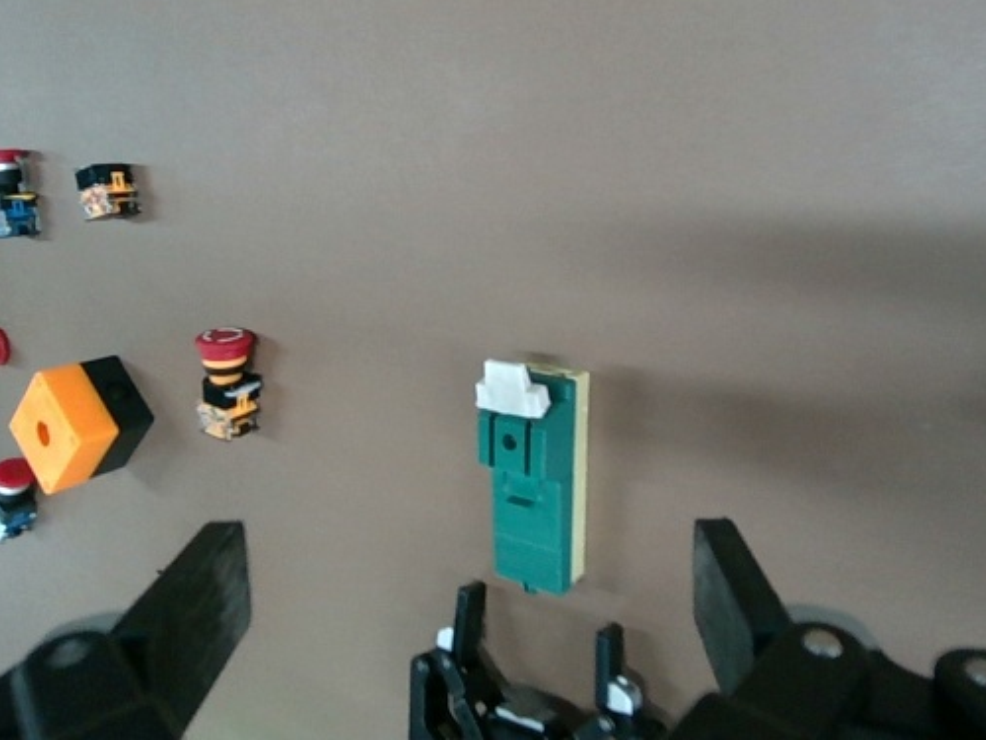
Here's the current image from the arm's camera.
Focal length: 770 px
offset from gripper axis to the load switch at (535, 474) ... right 0.020 m, down 0.070 m
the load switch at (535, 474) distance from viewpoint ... 0.387 m
